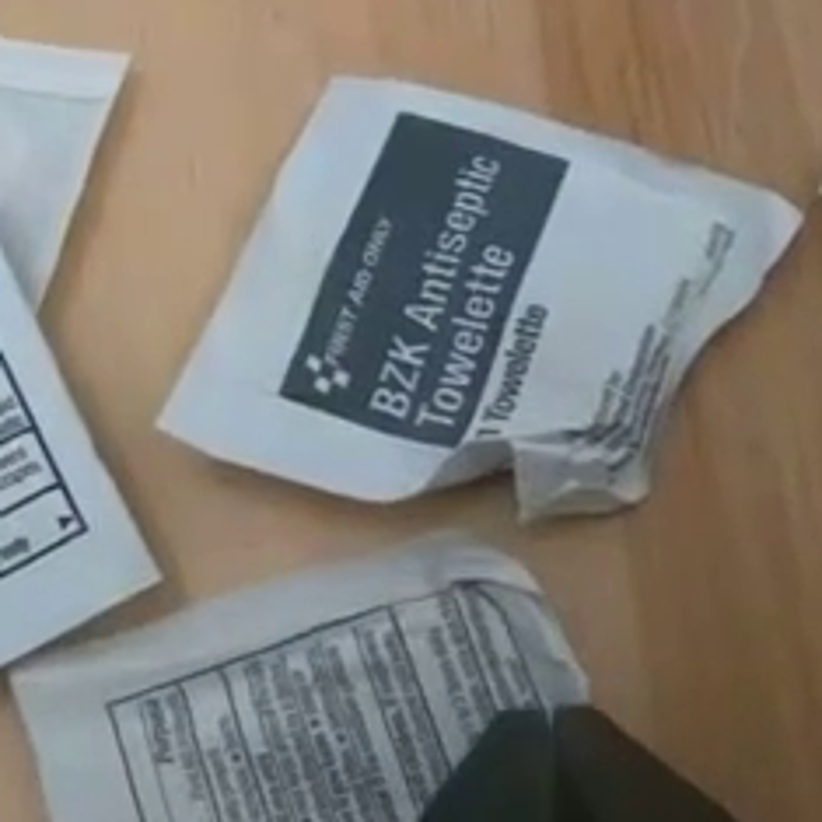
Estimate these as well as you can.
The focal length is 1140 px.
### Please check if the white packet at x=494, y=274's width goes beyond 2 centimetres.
Yes.

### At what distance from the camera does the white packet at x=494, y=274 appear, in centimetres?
Roughly 11.9 centimetres.

